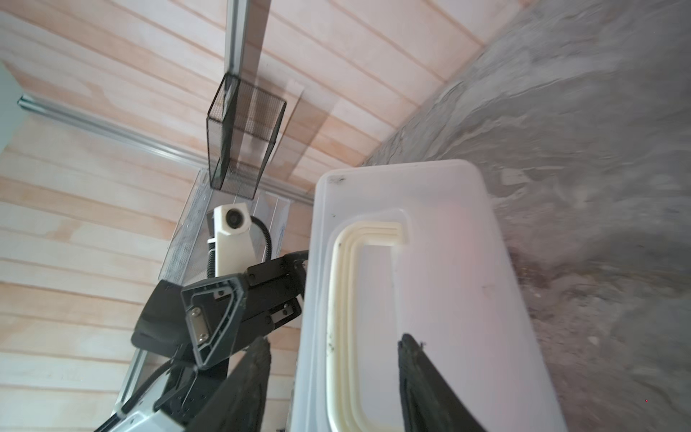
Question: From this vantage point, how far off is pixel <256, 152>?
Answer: 79.4 cm.

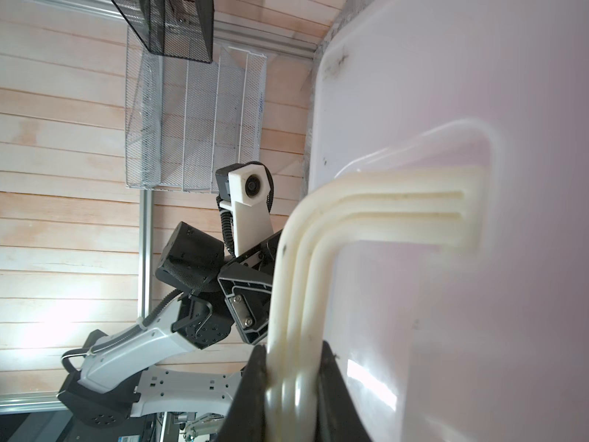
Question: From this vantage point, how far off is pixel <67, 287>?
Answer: 67.9 cm.

